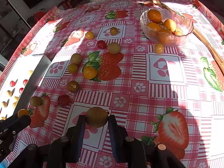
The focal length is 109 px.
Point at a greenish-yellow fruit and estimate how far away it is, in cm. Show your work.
Location: (97, 117)
Opposite edges: (85, 115), (107, 119)
Size in the image = √((107 − 85)² + (119 − 115)²) = 22 px
Physical size ≈ 2.5 cm
Depth = focal length × physical size / size in the image = 109 × 2.5 / 22 = 12.4 cm
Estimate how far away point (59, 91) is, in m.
0.222
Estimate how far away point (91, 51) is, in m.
0.247
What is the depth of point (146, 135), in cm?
13.0
